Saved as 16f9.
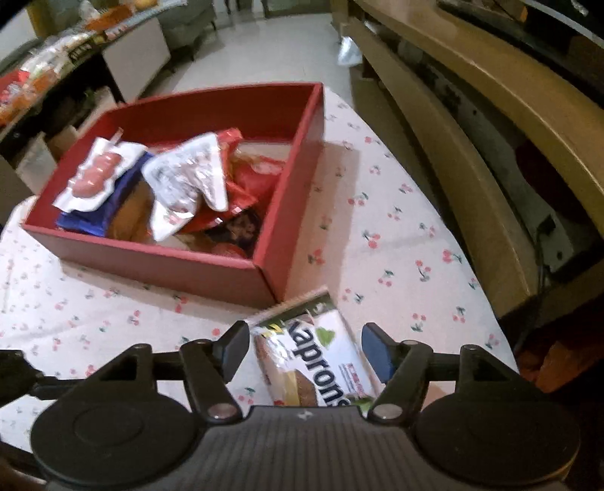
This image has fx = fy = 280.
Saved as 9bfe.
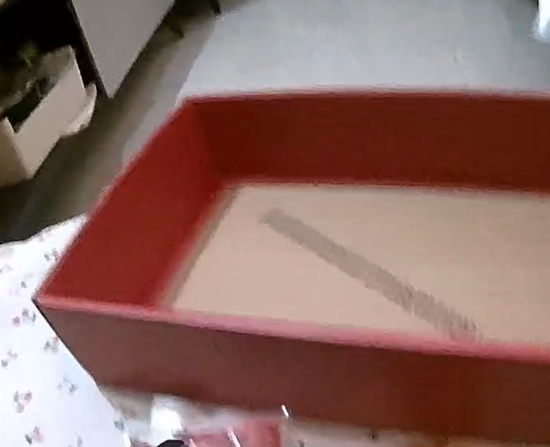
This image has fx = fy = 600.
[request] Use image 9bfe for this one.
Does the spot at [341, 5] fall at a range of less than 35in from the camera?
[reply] No
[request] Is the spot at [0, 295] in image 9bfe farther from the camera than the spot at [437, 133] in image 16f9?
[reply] Yes
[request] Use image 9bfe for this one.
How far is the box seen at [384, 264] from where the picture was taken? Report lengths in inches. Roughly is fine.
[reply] 13in
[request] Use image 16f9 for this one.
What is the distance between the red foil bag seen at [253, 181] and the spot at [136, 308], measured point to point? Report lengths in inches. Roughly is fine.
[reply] 6in
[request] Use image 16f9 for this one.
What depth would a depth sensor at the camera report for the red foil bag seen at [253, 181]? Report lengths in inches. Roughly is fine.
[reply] 8in
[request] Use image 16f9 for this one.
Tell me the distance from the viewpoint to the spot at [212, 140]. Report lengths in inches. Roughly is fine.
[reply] 8in
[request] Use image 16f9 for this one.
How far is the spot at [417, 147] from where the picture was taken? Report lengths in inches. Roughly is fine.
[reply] 19in
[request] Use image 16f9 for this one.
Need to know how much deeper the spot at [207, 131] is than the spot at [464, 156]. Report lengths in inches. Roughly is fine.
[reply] 3in
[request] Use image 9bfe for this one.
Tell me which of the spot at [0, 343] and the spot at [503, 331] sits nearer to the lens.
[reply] The spot at [503, 331]
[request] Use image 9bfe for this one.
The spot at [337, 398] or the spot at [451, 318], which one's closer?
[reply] The spot at [337, 398]
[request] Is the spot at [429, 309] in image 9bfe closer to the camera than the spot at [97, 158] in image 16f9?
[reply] No
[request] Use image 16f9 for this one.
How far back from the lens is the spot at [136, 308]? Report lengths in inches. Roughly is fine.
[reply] 8in
